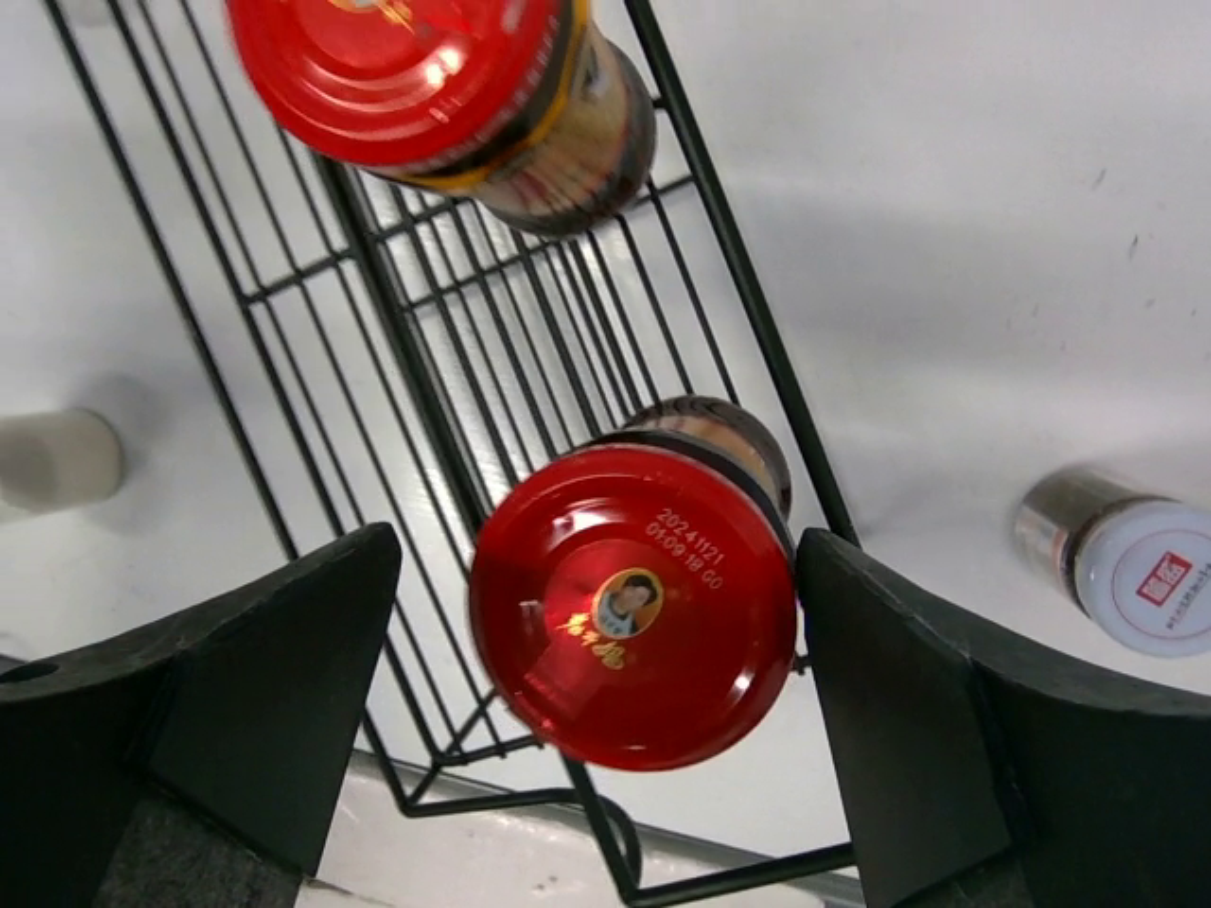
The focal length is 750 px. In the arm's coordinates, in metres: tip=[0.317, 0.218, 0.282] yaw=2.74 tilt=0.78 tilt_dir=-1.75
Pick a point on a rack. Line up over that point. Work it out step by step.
Rack: pixel (439, 349)
Where the gripper would land: (594, 542)
Error right in the picture ≈ -0.162 m
Error up in the picture ≈ 0.045 m
Picture right, in the arm's axes = (cos(yaw), sin(yaw)) = (cos(2.74), sin(2.74)) = (-0.920, 0.391)
Picture up, in the arm's axes = (-sin(yaw), cos(yaw)) = (-0.391, -0.920)
Move = error right × picture right + error up × picture up = -0.162 × (-0.920, 0.391) + 0.045 × (-0.391, -0.920) = (0.131, -0.105) m
Target = tip + move = (0.317, 0.218) + (0.131, -0.105) = (0.448, 0.113) m
Length of the move = √(0.131² + (-0.105)²) = 0.168 m
Already lined up (within 0.02 m)? 0.168 ≥ 0.02, so no
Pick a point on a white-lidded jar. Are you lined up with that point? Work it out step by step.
White-lidded jar: pixel (1124, 549)
Where the gripper would land: (594, 542)
Error right in the picture ≈ 0.168 m
Error up in the picture ≈ -0.037 m
Picture right, in the arm's axes = (cos(yaw), sin(yaw)) = (cos(2.74), sin(2.74)) = (-0.920, 0.391)
Picture up, in the arm's axes = (-sin(yaw), cos(yaw)) = (-0.391, -0.920)
Move = error right × picture right + error up × picture up = 0.168 × (-0.920, 0.391) + (-0.037) × (-0.391, -0.920) = (-0.140, 0.100) m
Target = tip + move = (0.317, 0.218) + (-0.140, 0.100) = (0.177, 0.318) m
Length of the move = √((-0.140)² + 0.100²) = 0.172 m
Lined up (within 0.02 m)? 0.172 ≥ 0.02, so no
